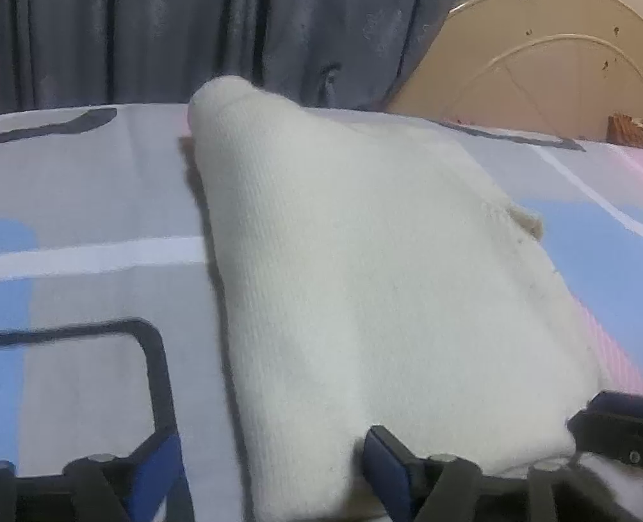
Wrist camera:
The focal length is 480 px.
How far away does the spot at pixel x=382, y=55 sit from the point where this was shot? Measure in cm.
117.5 centimeters
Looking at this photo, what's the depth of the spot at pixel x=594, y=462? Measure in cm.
16.3 centimeters
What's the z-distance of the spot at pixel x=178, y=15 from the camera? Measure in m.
1.034 meters
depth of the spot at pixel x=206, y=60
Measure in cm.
114.7 centimeters
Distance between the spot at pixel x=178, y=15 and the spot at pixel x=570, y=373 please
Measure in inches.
46.0 inches
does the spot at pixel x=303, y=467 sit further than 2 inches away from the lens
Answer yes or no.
Yes
